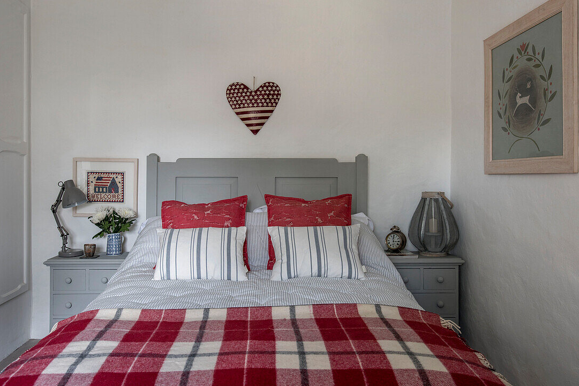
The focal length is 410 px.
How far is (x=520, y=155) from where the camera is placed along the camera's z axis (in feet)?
6.91

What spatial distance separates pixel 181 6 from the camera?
2.84 m

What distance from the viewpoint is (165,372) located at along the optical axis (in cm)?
112

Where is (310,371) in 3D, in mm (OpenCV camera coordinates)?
(59, 501, 1139)

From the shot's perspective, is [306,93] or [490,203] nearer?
[490,203]

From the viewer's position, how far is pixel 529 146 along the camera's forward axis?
203 centimetres

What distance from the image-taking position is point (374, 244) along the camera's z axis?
2.45m

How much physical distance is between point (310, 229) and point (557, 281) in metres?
1.19

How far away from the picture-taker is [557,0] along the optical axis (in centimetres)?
182

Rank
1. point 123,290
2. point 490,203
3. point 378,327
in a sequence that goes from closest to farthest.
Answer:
point 378,327, point 123,290, point 490,203

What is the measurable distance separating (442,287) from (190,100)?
2.12 metres

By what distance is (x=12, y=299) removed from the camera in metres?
2.64

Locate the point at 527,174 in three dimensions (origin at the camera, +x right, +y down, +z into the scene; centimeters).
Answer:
(121, -10, 207)

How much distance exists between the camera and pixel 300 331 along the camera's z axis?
4.67 feet

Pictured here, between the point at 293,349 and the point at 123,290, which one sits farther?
the point at 123,290

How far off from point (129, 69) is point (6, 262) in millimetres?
1496

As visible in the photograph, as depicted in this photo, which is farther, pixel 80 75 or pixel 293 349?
pixel 80 75

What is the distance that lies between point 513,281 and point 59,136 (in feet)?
9.88

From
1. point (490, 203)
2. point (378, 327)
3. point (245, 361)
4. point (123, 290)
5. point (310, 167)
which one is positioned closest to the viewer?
point (245, 361)

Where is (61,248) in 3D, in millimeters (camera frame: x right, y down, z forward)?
(-1537, 373, 2738)

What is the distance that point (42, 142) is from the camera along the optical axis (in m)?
2.82

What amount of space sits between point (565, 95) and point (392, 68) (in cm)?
134

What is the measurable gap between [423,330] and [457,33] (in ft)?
7.29
